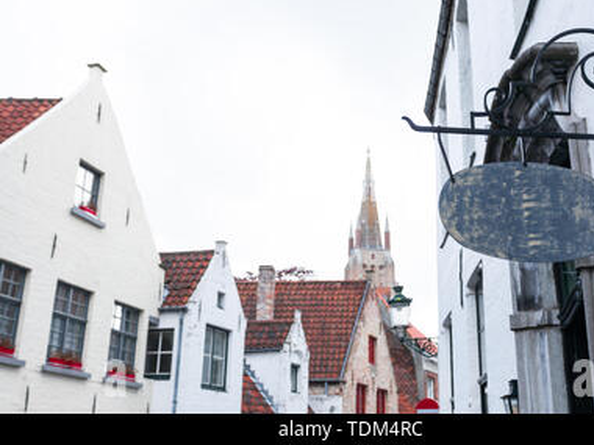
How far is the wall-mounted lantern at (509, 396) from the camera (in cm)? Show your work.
Edge pixels: (509, 379), (511, 413)
True size ≈ 28.8 cm
Size in the image = √((511 - 509)² + (413 - 379)²) = 34 px
Focal length ≈ 680 px
Depth = focal length · true size / size in the image = 680 · 28.8 / 34 = 576.0 cm
